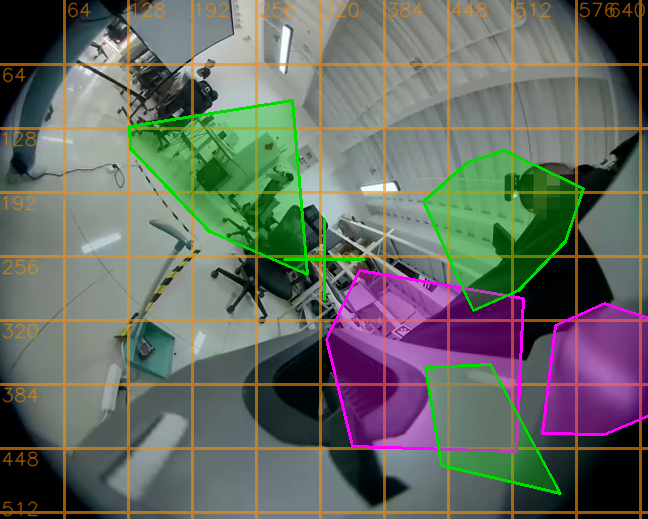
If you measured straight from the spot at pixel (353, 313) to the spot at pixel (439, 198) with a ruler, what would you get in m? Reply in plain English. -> The distance is about 2.41 metres.
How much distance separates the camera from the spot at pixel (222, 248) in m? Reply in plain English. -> Depth: 1.65 metres.
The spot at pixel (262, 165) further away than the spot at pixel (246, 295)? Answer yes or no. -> Yes.
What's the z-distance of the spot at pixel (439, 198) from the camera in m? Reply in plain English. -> Depth: 2.16 metres.
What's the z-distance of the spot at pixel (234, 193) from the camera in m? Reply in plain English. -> About 2.98 metres.
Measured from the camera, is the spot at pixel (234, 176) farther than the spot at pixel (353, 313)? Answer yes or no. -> Yes.
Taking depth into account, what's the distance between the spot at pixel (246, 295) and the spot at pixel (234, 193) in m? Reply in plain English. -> Roughly 2.67 metres in a straight line.
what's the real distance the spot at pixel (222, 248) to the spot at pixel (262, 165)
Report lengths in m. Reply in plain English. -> They're about 2.17 metres apart.
